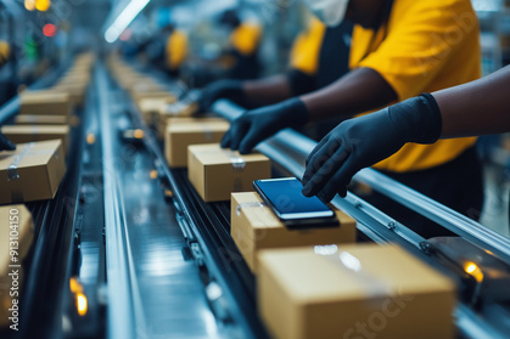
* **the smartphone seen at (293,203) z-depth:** 94.2 cm
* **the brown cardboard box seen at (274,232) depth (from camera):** 88.2 cm
